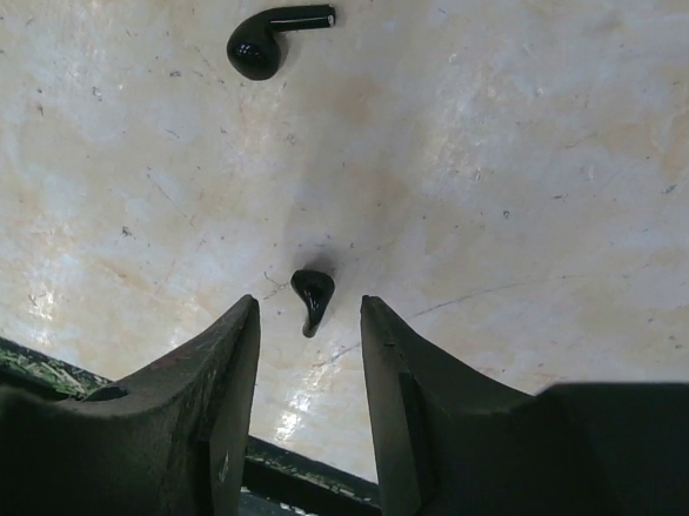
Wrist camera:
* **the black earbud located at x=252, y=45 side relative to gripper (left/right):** Left.
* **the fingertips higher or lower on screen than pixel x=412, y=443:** Higher.
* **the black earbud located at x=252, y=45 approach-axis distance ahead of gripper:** 5 centimeters.
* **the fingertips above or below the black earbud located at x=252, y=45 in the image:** Below.
